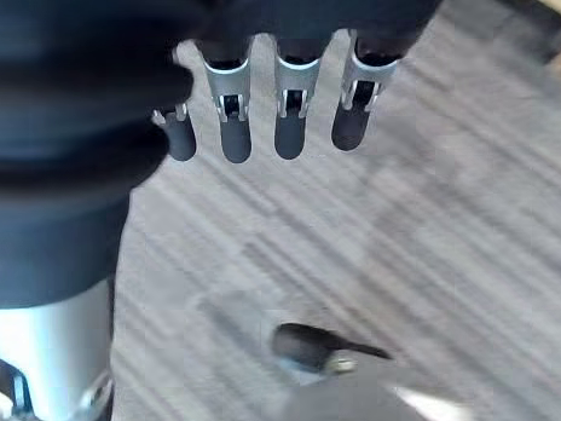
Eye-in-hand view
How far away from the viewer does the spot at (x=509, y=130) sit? 0.588 m
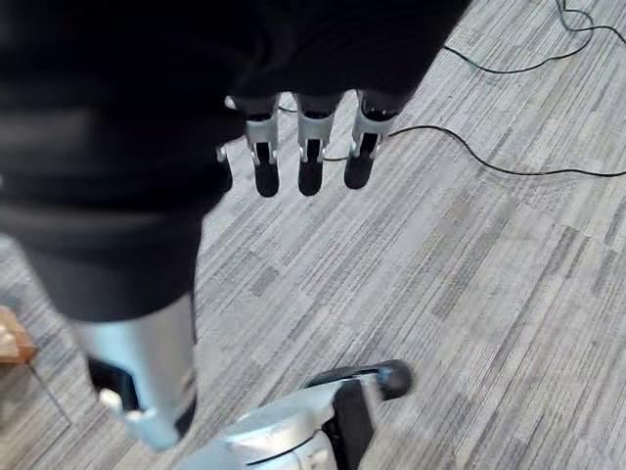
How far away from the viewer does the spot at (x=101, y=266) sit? 0.086 m
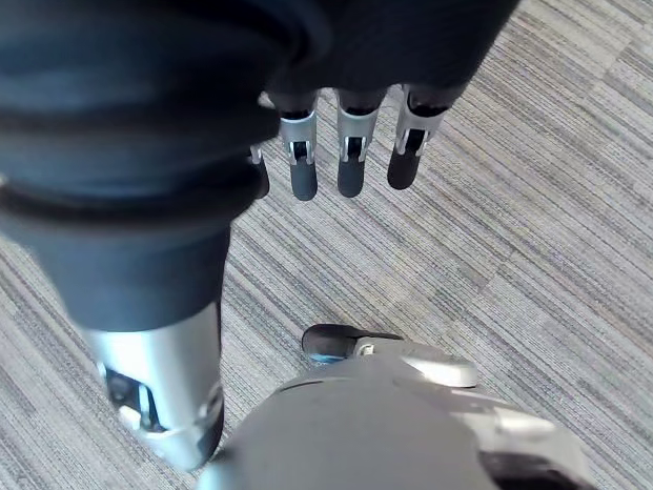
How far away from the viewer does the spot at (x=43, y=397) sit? 0.522 m
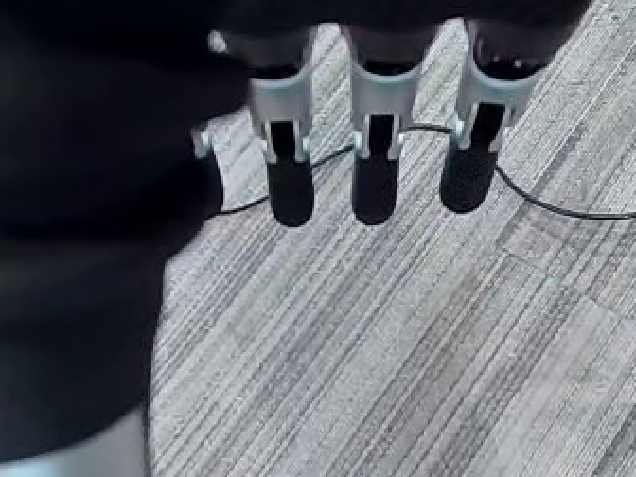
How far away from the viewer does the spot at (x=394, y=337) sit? 0.585 m
